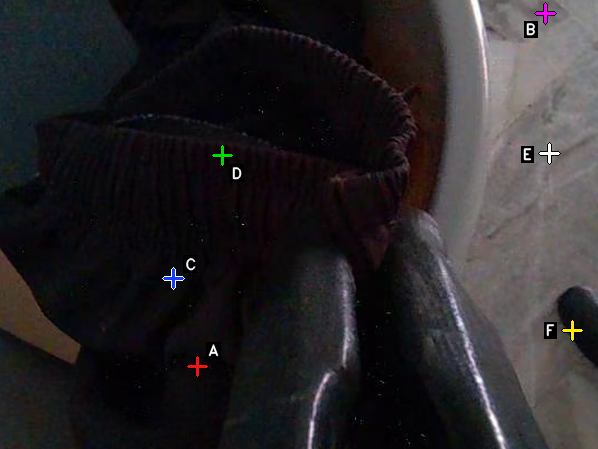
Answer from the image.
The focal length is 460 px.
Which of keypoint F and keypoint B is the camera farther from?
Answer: I'd go with keypoint B.
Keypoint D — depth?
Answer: Roughly 100 millimetres.
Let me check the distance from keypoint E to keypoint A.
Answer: Around 716 millimetres.
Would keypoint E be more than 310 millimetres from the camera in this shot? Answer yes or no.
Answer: yes
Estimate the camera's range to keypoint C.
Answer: Somewhere near 114 millimetres.
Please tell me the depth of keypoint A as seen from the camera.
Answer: Around 101 millimetres.
